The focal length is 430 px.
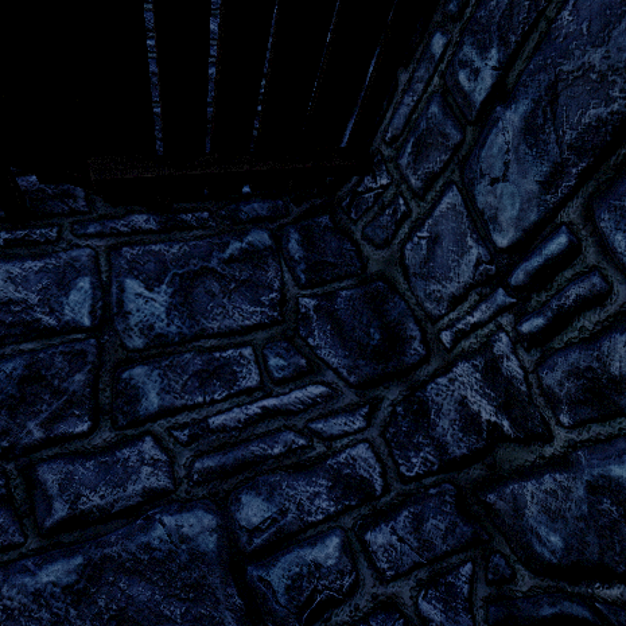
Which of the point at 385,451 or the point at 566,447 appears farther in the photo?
the point at 385,451

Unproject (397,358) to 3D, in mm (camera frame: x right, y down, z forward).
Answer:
(585, 315, 2916)

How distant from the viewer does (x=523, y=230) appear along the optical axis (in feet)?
6.34

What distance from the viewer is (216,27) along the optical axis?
13.9 feet

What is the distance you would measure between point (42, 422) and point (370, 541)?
1922mm

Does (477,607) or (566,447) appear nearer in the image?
(566,447)

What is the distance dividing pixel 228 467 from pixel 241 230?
1.68m

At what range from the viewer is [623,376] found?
1615 mm

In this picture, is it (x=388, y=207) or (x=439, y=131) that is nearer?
(x=439, y=131)

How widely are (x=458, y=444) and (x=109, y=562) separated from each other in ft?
6.49

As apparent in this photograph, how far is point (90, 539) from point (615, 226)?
2710 millimetres

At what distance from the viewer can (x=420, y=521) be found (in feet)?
8.36

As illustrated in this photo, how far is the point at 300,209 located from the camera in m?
3.44

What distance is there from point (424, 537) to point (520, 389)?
3.62ft

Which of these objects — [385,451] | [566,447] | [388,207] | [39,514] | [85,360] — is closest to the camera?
[566,447]

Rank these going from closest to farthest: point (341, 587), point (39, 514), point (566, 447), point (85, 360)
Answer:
1. point (566, 447)
2. point (39, 514)
3. point (341, 587)
4. point (85, 360)

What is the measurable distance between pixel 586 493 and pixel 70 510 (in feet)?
8.10

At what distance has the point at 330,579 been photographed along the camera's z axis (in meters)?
2.31

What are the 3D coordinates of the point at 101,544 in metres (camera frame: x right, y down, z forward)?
(-1.04, 1.15, 2.16)

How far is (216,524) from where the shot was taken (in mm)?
2307

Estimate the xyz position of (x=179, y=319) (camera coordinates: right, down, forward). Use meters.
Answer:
(-0.84, 0.05, 2.80)

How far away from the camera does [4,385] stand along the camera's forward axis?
7.84 feet

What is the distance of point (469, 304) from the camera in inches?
92.5
